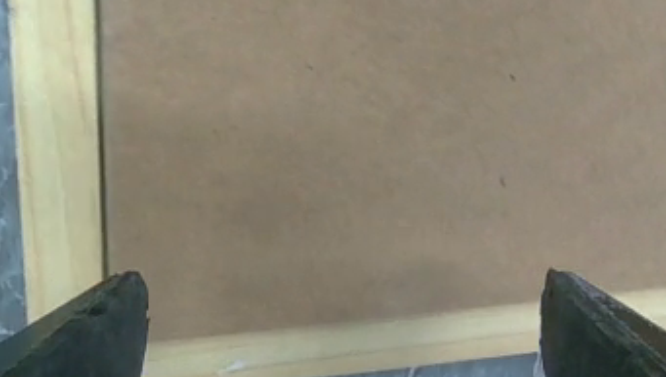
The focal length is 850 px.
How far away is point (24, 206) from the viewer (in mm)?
172

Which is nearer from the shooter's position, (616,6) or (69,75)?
(69,75)

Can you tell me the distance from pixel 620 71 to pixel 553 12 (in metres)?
0.02

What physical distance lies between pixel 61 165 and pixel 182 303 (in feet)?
0.13

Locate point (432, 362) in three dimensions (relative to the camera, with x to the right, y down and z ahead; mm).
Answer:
(25, 43, 208)

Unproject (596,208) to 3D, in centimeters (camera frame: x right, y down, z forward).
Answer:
(6.6, 0.5, 20.8)

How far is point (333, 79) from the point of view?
17.6cm

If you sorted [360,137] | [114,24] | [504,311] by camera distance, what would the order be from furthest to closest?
[504,311]
[360,137]
[114,24]

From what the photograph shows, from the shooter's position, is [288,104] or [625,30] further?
[625,30]

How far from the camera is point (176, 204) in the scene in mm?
174

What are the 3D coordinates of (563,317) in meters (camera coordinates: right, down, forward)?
(0.036, 0.020, 0.132)

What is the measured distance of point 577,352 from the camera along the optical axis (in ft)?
0.41

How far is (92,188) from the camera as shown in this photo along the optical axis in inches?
6.60

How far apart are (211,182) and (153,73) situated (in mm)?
25

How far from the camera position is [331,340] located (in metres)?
0.20

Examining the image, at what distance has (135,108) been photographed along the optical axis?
0.17 metres

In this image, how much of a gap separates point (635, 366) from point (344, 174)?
0.09 metres

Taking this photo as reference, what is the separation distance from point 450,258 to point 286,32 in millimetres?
67

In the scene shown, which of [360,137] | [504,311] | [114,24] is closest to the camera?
[114,24]

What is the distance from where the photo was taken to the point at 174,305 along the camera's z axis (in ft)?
0.59

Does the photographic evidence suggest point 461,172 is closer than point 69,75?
No

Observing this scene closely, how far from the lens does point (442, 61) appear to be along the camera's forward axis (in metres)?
0.18

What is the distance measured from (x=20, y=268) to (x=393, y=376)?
0.10 metres
